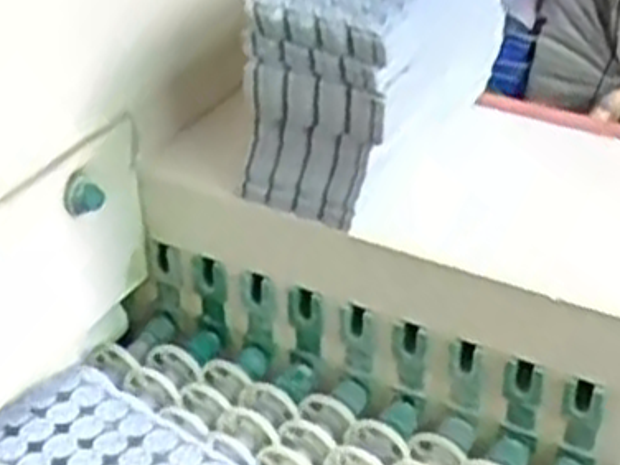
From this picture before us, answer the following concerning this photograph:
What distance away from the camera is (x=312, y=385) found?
745 millimetres

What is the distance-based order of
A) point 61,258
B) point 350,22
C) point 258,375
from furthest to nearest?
point 258,375 → point 61,258 → point 350,22

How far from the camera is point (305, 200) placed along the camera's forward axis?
2.265ft

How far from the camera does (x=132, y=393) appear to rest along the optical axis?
71.7cm

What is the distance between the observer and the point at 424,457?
67.1 centimetres

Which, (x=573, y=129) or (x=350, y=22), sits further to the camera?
(x=573, y=129)

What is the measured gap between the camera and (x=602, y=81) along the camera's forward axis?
91.39 inches

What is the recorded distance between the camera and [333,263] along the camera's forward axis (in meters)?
0.700

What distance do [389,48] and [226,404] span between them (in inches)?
9.46

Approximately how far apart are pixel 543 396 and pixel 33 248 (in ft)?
0.994

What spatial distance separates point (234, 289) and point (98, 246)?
94 millimetres

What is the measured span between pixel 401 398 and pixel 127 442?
168mm

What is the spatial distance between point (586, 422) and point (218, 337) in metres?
0.248

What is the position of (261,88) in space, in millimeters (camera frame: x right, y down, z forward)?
(-27, -80, 659)

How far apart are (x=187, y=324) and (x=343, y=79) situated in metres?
0.237

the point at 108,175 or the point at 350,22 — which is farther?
the point at 108,175

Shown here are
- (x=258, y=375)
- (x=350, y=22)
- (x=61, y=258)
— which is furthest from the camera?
(x=258, y=375)

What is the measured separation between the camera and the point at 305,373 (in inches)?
29.36

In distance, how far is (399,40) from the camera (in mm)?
622

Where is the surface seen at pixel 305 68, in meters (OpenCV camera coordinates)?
(-0.002, -0.088, 0.636)

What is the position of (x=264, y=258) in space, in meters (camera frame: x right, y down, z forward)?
(-0.028, 0.016, 0.725)

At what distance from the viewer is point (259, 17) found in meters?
0.635
